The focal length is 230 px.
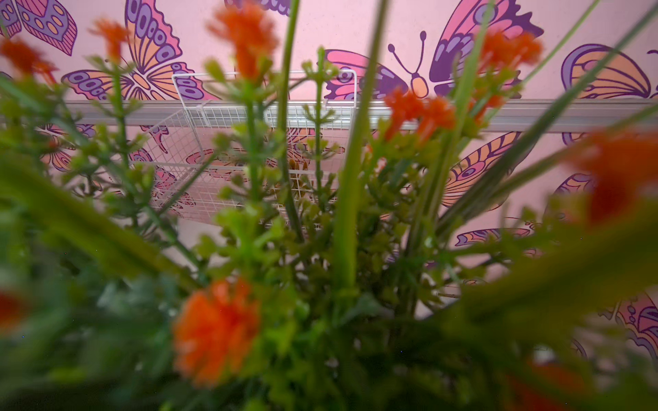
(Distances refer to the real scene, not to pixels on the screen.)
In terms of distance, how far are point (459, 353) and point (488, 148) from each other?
39.4 centimetres

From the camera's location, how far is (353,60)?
1.058 feet

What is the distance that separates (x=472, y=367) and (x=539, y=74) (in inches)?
15.23

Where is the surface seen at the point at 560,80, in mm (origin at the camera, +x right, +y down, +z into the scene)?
(304, -144, 295)

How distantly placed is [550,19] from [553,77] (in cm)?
6.6

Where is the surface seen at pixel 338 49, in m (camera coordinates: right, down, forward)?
(0.022, -0.195, 0.317)

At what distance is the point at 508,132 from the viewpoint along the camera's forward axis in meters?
0.342

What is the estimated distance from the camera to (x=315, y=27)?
0.307 meters

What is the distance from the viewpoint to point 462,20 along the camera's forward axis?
10.95 inches

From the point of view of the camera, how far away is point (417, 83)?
32.8 centimetres

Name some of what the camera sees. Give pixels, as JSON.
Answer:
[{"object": "white wire basket", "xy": [233, 118]}]

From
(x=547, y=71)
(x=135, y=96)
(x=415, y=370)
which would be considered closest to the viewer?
(x=415, y=370)

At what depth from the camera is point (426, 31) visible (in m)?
0.291

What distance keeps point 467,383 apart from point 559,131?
0.388m

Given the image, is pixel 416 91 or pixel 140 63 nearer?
pixel 416 91

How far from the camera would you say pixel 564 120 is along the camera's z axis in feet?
0.961

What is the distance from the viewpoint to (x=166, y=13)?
32.1cm

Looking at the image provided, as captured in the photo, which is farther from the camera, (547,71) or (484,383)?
(547,71)
